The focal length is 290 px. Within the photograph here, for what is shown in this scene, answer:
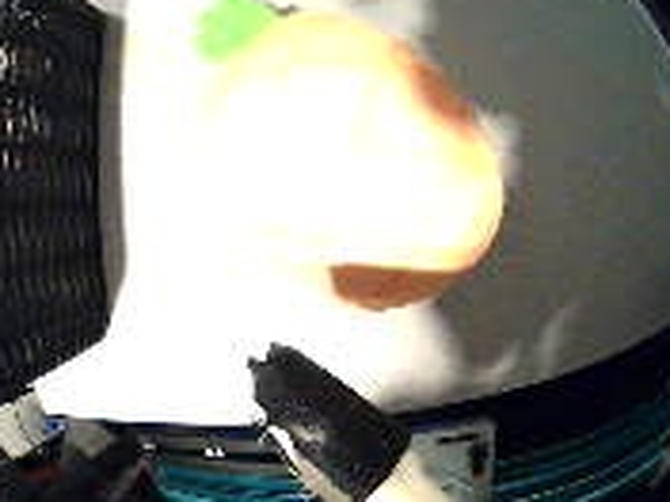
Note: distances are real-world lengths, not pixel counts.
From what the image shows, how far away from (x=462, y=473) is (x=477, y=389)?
0.091 meters

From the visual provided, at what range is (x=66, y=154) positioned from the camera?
0.437ft

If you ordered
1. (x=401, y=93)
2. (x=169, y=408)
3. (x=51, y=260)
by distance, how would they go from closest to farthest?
(x=401, y=93), (x=51, y=260), (x=169, y=408)

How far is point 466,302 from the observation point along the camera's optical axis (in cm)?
13.9

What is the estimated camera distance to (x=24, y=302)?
3.87 inches

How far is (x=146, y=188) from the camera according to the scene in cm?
16.1

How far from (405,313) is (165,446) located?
0.984ft

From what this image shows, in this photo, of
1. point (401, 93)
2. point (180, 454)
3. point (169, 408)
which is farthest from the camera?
point (180, 454)

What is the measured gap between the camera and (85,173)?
15.1 cm

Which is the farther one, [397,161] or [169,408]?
[169,408]

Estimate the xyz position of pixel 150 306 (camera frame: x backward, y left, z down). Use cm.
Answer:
(-16.6, 12.5, 3.6)

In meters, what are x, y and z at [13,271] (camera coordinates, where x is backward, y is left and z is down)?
(-0.092, 0.174, 0.003)

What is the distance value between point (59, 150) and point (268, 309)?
0.576 feet

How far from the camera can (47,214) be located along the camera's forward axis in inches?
4.68

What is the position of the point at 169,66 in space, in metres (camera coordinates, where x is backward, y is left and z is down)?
(-0.153, 0.095, -0.128)

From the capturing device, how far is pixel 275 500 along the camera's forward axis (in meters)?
0.210

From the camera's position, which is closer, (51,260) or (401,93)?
(401,93)

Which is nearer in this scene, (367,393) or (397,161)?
(397,161)

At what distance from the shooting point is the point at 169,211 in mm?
159

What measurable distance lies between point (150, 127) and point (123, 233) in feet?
0.256

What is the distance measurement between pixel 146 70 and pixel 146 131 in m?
0.048

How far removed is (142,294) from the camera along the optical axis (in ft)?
0.547

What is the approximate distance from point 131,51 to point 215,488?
421mm
